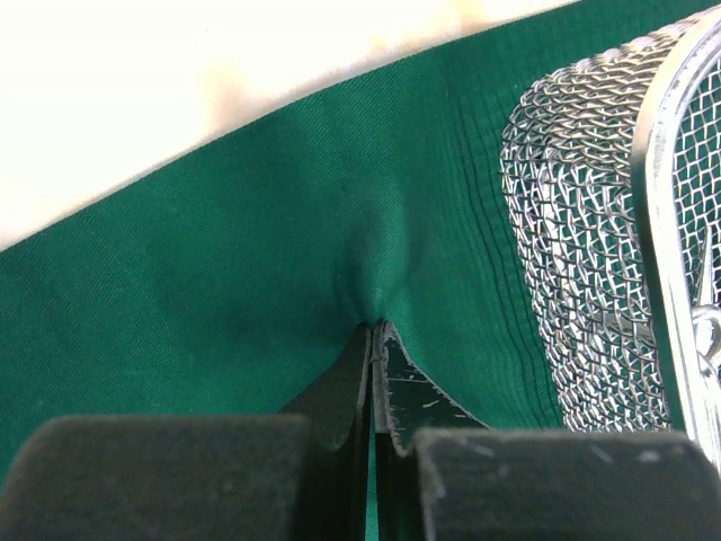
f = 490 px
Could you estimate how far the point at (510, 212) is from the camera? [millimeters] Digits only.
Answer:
149
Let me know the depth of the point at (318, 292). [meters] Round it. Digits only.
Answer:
0.14
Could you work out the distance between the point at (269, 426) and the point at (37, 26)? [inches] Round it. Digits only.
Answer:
5
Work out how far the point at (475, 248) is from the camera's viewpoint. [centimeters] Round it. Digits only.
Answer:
15
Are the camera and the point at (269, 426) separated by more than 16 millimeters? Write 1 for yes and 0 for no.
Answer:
1
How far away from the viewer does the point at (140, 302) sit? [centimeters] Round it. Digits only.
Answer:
13
